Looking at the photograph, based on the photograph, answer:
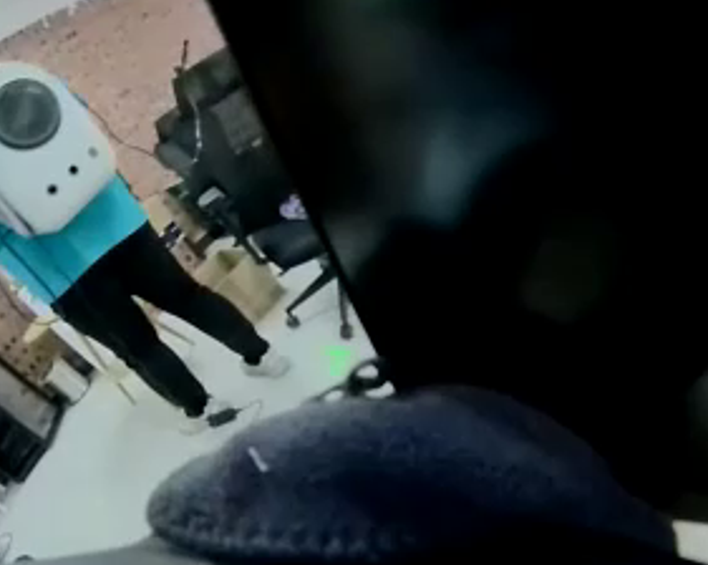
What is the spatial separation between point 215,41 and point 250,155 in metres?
2.798

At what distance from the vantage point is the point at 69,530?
1.474m

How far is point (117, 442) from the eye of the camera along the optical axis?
1864 mm

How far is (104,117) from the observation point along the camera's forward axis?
281.2cm

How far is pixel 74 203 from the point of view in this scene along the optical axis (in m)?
0.861

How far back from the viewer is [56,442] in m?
2.272

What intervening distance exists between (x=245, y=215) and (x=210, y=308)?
1.543 ft

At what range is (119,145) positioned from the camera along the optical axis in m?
2.931

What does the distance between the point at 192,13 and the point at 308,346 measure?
3.577 meters

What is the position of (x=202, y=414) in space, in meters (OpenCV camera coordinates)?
(-0.645, 0.544, 1.499)

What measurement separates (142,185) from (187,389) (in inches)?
96.07

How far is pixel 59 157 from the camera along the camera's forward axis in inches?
31.03

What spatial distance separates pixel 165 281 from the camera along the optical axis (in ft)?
4.077

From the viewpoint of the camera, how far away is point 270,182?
62.77 inches

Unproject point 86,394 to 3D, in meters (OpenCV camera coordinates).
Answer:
(-2.088, 0.818, 2.586)

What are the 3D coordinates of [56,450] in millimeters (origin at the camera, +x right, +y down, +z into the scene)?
(-2112, 1108, 2179)
